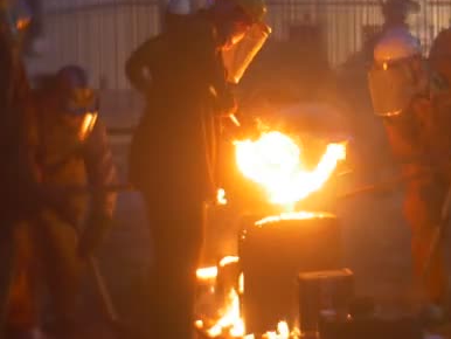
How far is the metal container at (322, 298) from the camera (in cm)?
562.1
